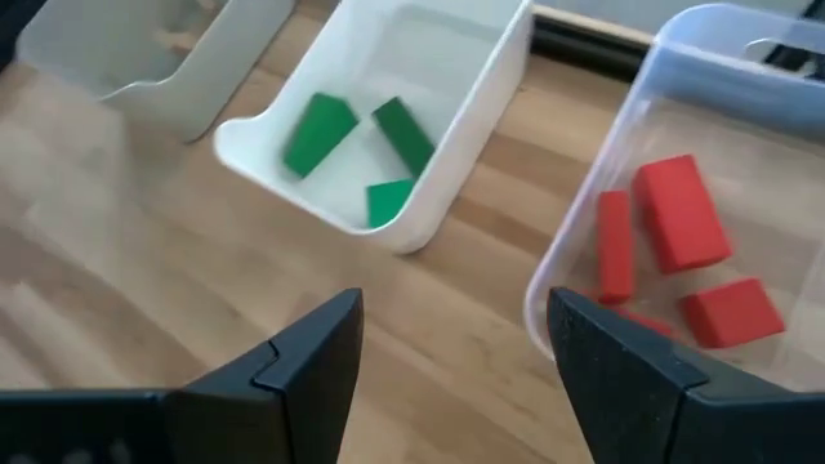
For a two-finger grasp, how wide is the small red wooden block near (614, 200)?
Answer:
I'd say 1.8 cm.
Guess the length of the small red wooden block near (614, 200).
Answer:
I'd put the small red wooden block near (614, 200) at 6.4 cm.
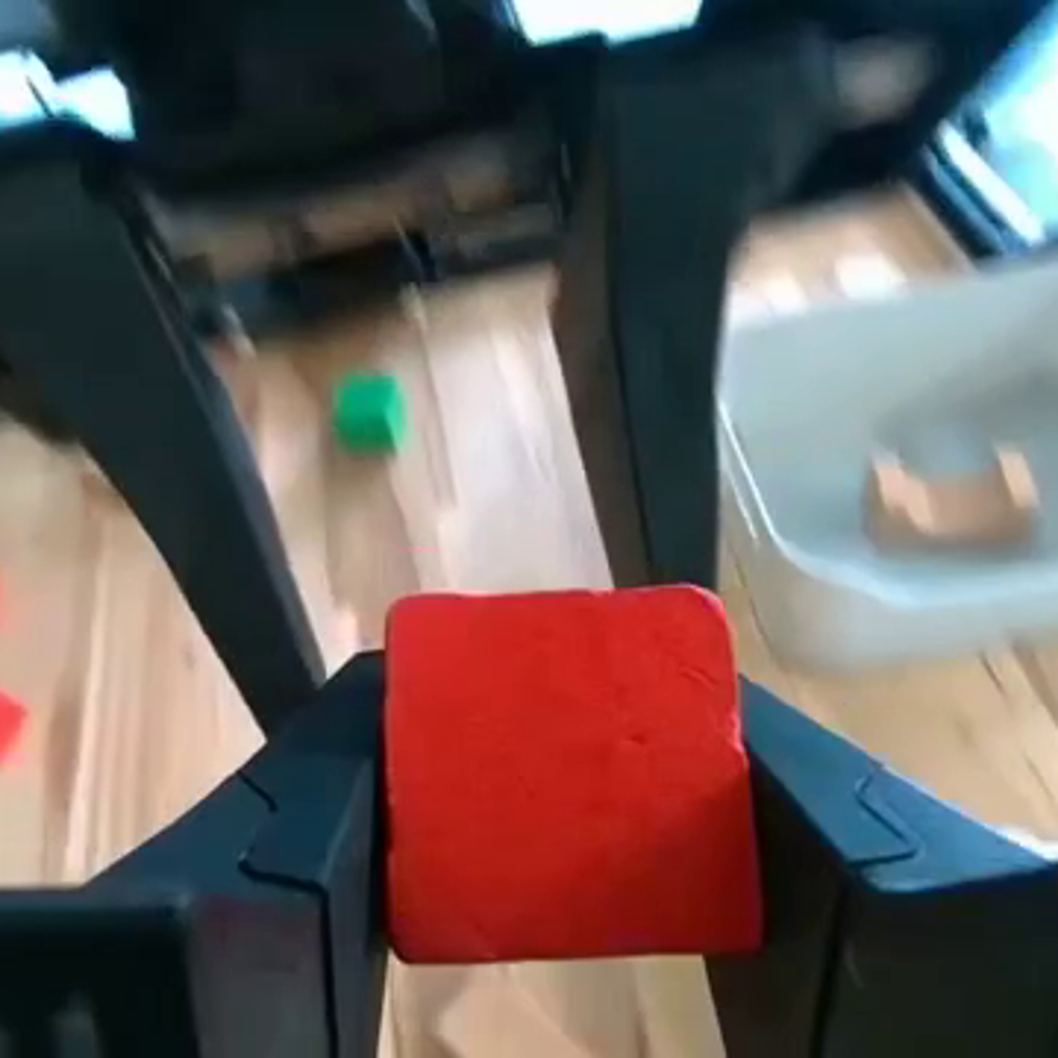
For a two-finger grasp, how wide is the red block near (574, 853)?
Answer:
I'd say 3.0 cm.
